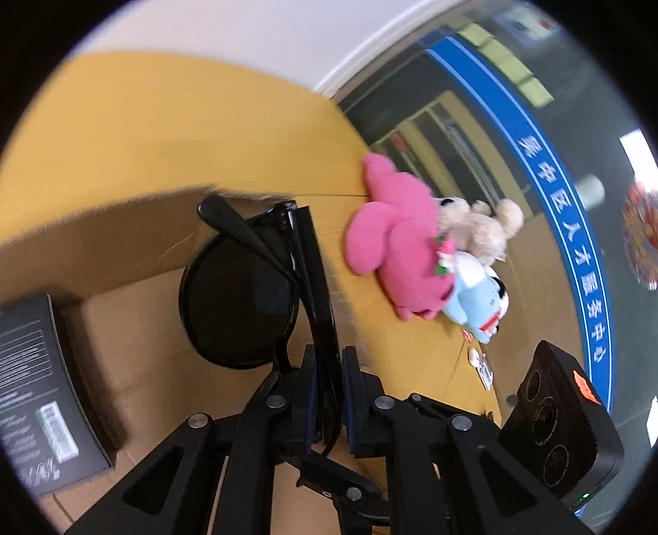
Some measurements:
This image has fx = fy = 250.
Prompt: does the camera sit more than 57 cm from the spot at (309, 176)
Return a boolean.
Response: False

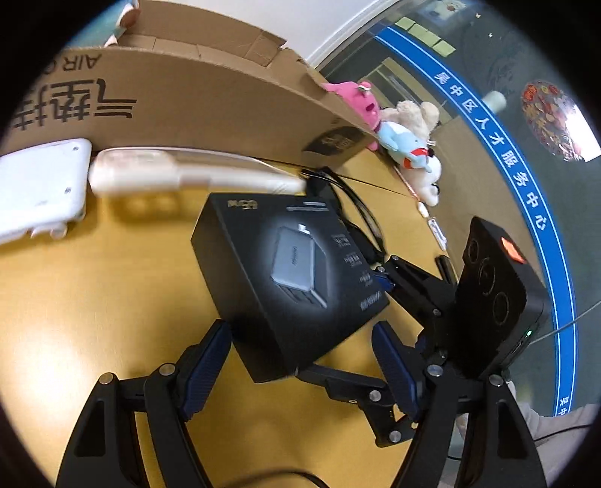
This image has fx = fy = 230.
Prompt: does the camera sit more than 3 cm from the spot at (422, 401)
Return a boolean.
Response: True

